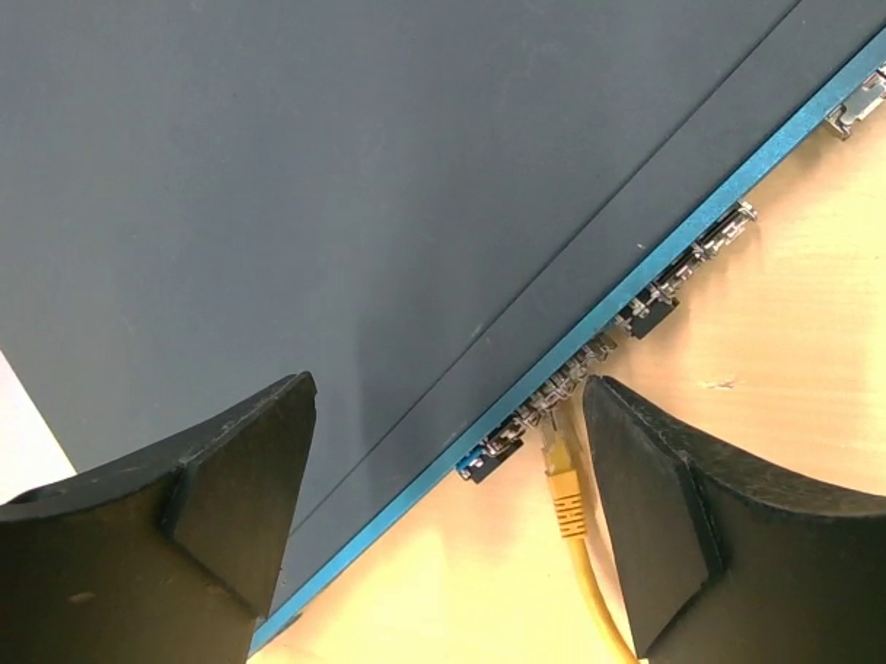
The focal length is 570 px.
Query: How far should the hand move laterally to line up with the yellow plug located at (561, 482) in cm?
Result: 3.5 to the right
